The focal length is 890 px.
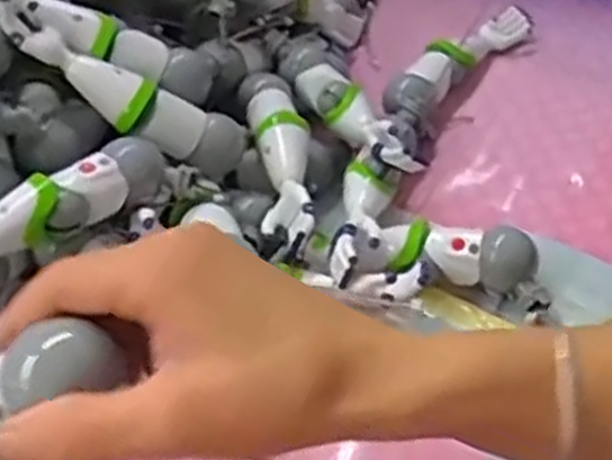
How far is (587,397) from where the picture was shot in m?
0.303

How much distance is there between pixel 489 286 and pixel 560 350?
18.5cm

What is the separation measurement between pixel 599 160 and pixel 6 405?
0.406 meters

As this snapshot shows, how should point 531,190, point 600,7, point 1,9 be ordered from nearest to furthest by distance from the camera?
point 1,9 < point 531,190 < point 600,7

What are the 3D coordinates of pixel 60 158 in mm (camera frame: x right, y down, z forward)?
(-132, -40, 502)

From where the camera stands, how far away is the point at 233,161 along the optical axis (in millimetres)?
529

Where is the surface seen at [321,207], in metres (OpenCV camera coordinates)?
(0.010, -0.015, 0.570)

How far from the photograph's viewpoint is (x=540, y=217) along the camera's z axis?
535 millimetres

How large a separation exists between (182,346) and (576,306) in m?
0.279

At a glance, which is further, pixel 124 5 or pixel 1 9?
pixel 124 5

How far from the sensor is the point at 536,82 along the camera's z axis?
625 mm

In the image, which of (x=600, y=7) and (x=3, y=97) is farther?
(x=600, y=7)

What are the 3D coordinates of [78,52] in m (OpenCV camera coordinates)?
(-0.123, -0.098, 0.499)

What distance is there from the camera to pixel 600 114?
59.5cm

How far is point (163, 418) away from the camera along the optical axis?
0.265 m

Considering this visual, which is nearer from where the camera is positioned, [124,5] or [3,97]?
[3,97]

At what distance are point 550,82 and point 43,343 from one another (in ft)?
1.454

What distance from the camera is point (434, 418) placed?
286 mm

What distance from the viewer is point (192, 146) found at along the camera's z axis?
1.695ft

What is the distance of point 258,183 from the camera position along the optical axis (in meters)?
0.545

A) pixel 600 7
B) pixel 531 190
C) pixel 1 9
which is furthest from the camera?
pixel 600 7

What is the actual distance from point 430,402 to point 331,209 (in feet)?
0.956

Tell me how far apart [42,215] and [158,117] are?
93 mm
